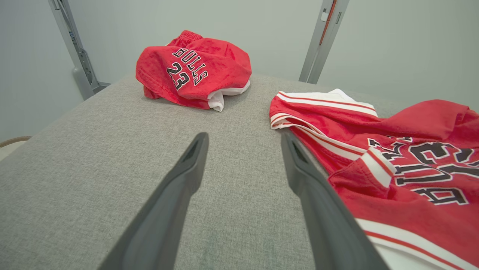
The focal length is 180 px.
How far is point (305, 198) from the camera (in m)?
0.07
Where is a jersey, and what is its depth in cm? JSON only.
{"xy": [411, 123], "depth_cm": 25.0}
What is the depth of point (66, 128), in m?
0.25
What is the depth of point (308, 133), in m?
0.24
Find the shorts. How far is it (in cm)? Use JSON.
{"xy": [194, 71], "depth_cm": 27.3}
